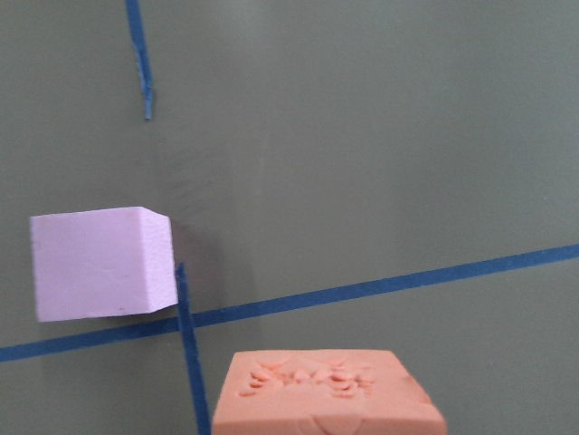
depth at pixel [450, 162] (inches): 12.0
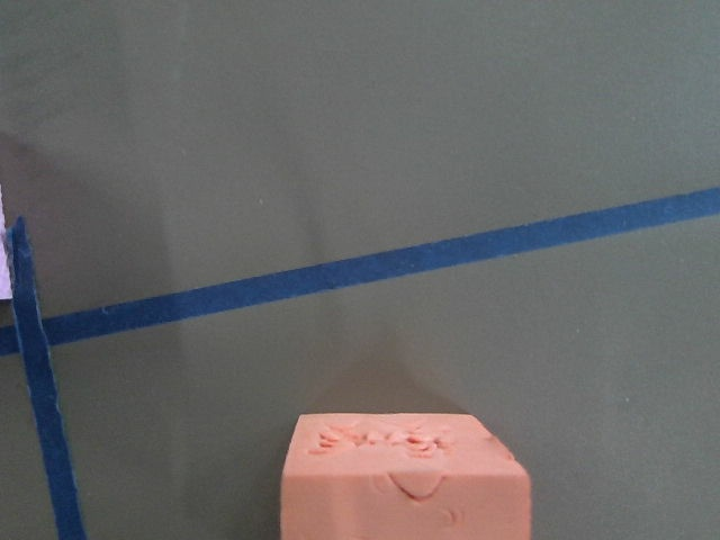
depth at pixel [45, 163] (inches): 7.2
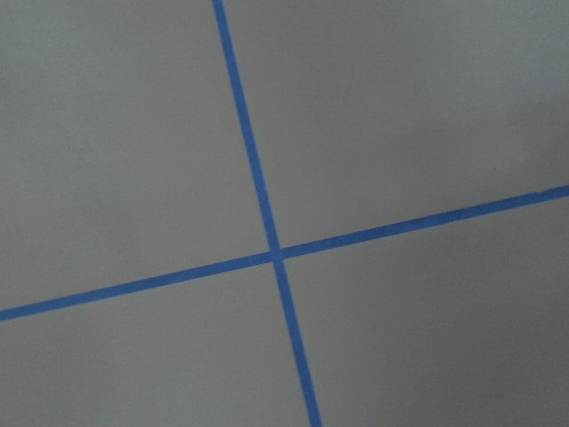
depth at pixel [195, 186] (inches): 14.7
